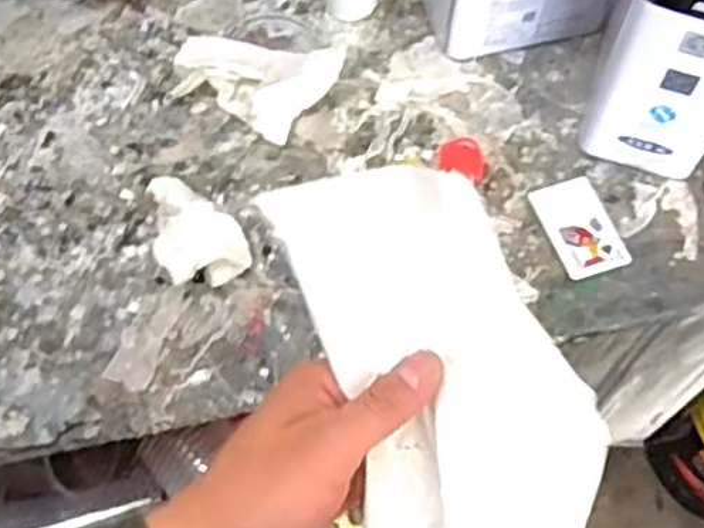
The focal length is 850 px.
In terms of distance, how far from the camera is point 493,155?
2.416ft

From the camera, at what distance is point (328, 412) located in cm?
34.8

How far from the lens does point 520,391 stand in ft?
1.236

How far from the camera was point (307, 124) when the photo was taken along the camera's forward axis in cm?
75.0

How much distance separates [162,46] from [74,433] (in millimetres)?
352

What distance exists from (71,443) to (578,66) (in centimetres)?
53.5

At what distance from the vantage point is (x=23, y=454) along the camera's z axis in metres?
0.666

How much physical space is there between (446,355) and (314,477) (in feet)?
0.232

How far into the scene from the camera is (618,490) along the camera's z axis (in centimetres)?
143.2

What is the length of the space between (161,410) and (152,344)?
50mm

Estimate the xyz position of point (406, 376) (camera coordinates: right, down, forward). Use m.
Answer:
(0.023, 0.044, 0.357)

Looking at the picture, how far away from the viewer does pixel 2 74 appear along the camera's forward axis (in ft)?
2.548

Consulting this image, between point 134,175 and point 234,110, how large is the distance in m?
0.103

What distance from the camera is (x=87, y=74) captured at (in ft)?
2.560

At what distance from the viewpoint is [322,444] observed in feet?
1.112

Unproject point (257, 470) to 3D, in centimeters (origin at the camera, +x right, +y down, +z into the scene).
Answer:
(-3.5, 7.6, 33.9)

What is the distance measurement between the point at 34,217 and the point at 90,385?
0.506 feet

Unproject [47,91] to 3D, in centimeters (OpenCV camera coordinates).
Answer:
(-27.3, -15.8, 77.2)
